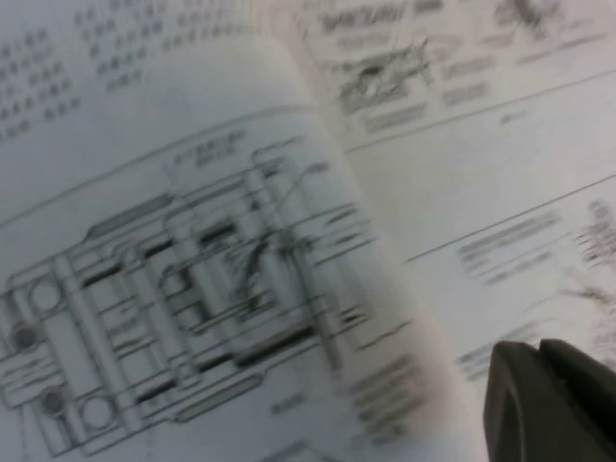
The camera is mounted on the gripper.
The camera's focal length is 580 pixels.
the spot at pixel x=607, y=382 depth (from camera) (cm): 9
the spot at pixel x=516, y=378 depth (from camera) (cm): 9
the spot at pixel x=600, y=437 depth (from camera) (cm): 8
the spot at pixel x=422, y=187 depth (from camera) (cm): 18
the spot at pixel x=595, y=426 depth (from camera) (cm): 8
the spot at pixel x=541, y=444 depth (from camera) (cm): 8
